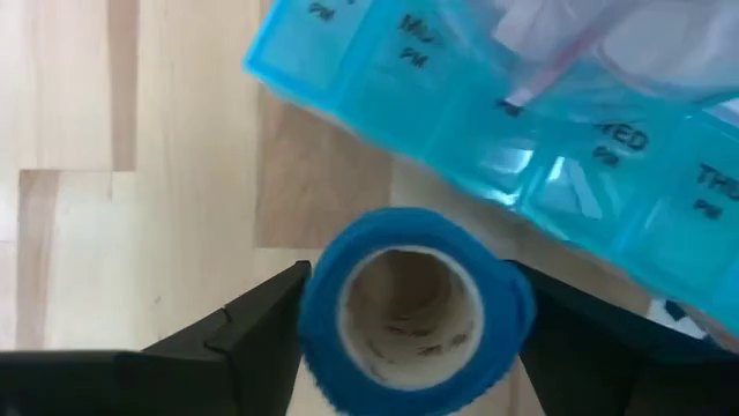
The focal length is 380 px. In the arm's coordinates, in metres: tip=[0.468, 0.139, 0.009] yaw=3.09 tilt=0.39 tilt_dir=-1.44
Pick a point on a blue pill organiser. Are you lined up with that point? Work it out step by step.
Blue pill organiser: at (543, 138)
Going straight down, the gripper lands at: (405, 267)
Offset right in the image ~ 0.033 m
Offset up in the image ~ 0.037 m
Image right, in the arm's axes = (cos(yaw), sin(yaw)) = (cos(3.09), sin(3.09)) = (-0.999, 0.052)
Image up, in the arm's axes = (-sin(yaw), cos(yaw)) = (-0.052, -0.999)
Move = offset right * image right + offset up * image up = 0.033 * (-0.999, 0.052) + 0.037 * (-0.052, -0.999) = (-0.035, -0.035) m
Goal = tip + move = (0.468, 0.139) + (-0.035, -0.035) = (0.433, 0.104) m
Distance to move = sqrt((-0.035)**2 + (-0.035)**2) = 0.049 m
Lined up (within 0.02 m)? 0.049 >= 0.02, so no
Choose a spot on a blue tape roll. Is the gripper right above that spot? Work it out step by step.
Blue tape roll: at (403, 306)
Going straight down, the gripper lands at: (405, 267)
Offset right in the image ~ -0.001 m
Offset up in the image ~ -0.013 m
Image right, in the arm's axes = (cos(yaw), sin(yaw)) = (cos(3.09), sin(3.09)) = (-0.999, 0.052)
Image up, in the arm's axes = (-sin(yaw), cos(yaw)) = (-0.052, -0.999)
Move = offset right * image right + offset up * image up = -0.001 * (-0.999, 0.052) + (-0.013) * (-0.052, -0.999) = (0.002, 0.013) m
Goal = tip + move = (0.468, 0.139) + (0.002, 0.013) = (0.470, 0.152) m
Distance to move = sqrt(0.002**2 + 0.013**2) = 0.013 m
Lined up (within 0.02 m)? 0.013 < 0.02, so yes
